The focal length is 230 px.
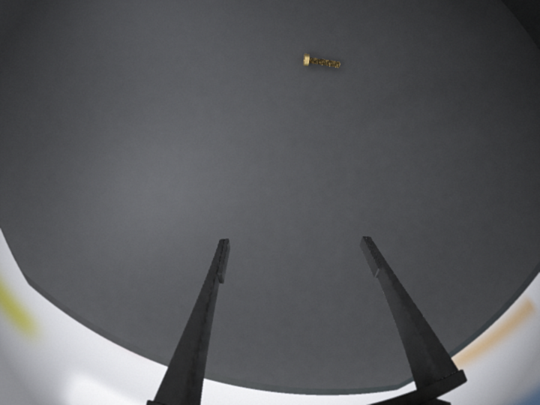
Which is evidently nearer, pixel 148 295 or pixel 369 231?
pixel 369 231

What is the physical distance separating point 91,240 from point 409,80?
501mm

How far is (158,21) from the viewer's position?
0.15 meters

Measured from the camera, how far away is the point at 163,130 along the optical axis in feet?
0.69

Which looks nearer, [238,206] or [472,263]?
[238,206]

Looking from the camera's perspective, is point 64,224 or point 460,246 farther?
point 64,224

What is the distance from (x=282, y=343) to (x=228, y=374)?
0.30 metres

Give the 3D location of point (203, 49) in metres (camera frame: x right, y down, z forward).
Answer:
(-0.062, -0.143, 0.171)

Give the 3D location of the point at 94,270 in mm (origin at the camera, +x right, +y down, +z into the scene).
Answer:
(-356, 137, 344)

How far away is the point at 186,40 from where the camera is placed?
0.544 feet

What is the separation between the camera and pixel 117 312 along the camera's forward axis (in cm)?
41.5

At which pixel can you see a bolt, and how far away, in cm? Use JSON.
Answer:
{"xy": [319, 61], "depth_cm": 16.4}

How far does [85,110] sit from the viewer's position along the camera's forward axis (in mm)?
199

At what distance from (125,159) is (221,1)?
0.20m

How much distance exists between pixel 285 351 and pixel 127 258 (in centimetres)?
36.5

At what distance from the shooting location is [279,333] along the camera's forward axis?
0.37m

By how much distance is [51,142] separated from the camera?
22.0 centimetres

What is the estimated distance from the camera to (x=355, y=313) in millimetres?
331
